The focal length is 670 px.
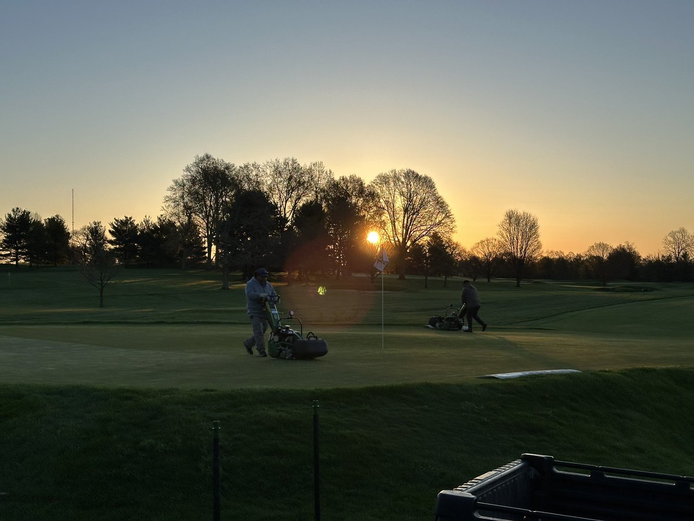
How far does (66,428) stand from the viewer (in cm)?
983

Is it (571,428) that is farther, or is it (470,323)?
(470,323)

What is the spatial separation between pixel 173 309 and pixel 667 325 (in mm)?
37497

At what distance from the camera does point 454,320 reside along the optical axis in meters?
30.2

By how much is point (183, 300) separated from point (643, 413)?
62256mm

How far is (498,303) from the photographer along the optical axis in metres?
61.1

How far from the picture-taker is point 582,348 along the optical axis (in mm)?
21234

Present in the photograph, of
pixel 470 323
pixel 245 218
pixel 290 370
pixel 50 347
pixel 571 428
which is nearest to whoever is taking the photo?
pixel 571 428

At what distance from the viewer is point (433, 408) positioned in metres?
11.5

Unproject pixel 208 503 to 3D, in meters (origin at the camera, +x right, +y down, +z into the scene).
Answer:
(-1.75, 3.07, 8.50)

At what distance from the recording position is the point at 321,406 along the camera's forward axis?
10828mm

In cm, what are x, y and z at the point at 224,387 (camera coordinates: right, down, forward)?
(-212, 219, 1160)

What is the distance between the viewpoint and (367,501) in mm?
8773

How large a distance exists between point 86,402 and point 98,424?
0.82 meters

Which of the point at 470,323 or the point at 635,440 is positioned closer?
the point at 635,440

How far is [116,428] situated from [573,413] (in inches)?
322

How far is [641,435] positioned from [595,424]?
86cm

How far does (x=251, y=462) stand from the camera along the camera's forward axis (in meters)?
9.23

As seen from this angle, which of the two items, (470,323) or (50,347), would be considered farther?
(470,323)

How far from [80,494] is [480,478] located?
5.99 m

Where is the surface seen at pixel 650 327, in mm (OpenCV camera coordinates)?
(16723, 3676, 36938)

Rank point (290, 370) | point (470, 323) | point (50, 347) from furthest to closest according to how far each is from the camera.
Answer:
point (470, 323) > point (50, 347) > point (290, 370)

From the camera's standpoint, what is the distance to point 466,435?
10.9 metres
